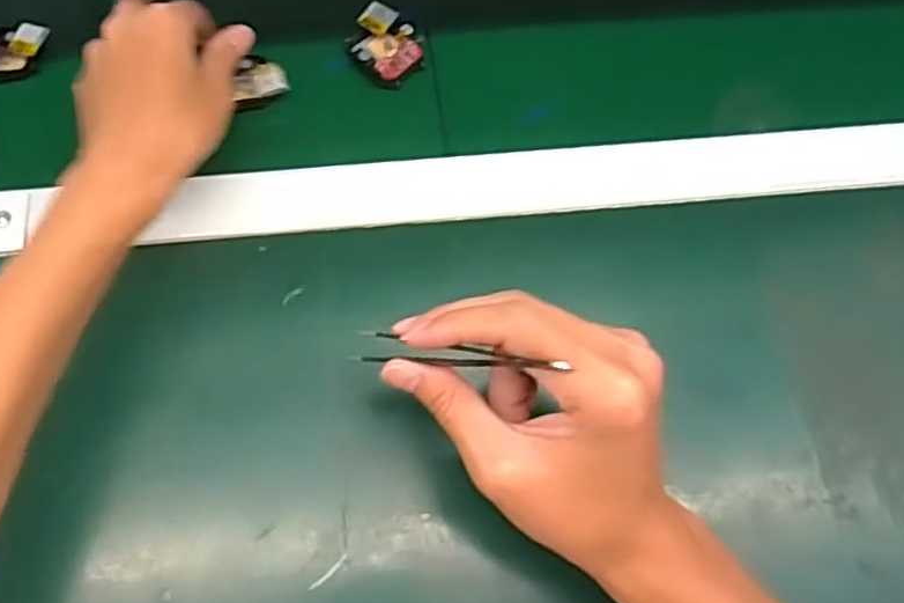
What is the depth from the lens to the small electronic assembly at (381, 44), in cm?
50.8
